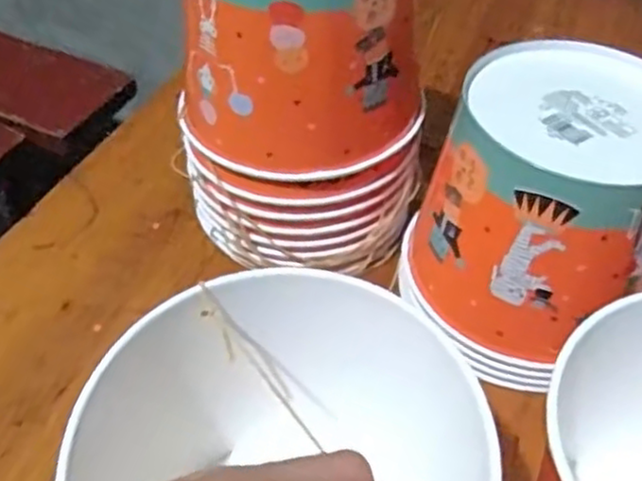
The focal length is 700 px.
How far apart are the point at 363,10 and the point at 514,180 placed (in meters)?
0.122

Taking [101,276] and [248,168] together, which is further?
[101,276]

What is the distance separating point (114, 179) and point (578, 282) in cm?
36.2

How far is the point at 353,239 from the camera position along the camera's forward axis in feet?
1.581

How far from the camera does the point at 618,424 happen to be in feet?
1.279

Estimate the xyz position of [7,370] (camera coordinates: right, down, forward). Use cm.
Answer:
(-19.7, 8.1, 44.8)

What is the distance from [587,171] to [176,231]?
1.005 ft

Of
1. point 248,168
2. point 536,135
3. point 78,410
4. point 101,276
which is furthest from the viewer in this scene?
point 101,276

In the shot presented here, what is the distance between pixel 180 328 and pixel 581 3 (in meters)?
0.679

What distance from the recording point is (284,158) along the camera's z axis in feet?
1.409

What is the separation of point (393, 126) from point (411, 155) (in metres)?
0.038

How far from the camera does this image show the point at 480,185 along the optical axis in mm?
378

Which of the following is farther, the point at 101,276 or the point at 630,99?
the point at 101,276

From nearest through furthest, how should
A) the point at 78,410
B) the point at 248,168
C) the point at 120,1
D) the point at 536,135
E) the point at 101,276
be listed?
the point at 78,410 → the point at 536,135 → the point at 248,168 → the point at 101,276 → the point at 120,1

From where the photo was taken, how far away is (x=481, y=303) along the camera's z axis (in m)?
0.413

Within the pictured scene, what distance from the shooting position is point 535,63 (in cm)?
41.8

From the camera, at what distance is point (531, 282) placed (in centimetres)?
38.8

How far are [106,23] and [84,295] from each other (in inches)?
33.58

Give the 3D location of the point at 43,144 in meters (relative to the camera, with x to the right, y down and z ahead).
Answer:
(-0.367, -0.129, 0.925)

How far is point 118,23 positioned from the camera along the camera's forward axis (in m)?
1.195

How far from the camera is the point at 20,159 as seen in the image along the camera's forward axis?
912mm

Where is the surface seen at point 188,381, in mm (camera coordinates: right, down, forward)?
(-62, 65, 334)
